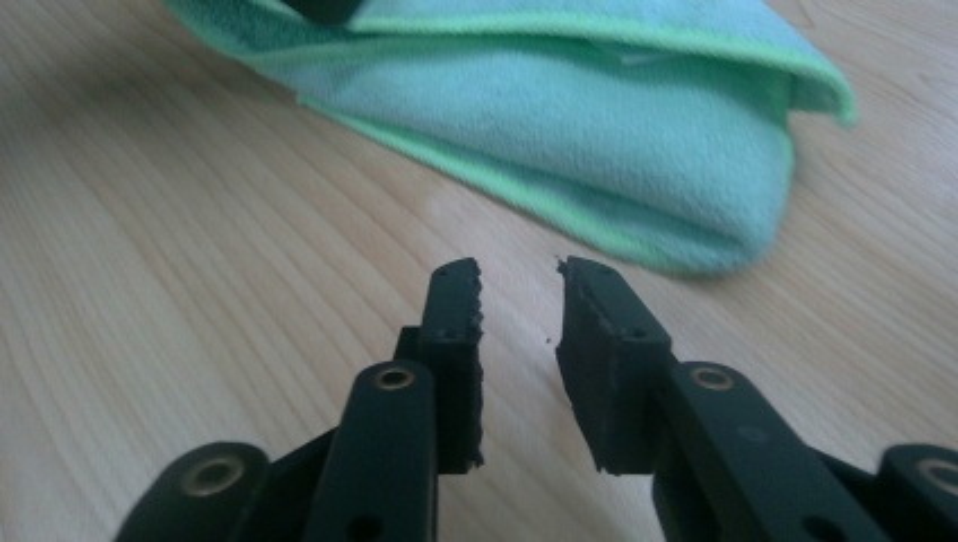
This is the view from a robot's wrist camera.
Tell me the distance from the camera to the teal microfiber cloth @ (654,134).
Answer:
From the viewpoint of this photo, the teal microfiber cloth @ (654,134) is 0.130 m away.
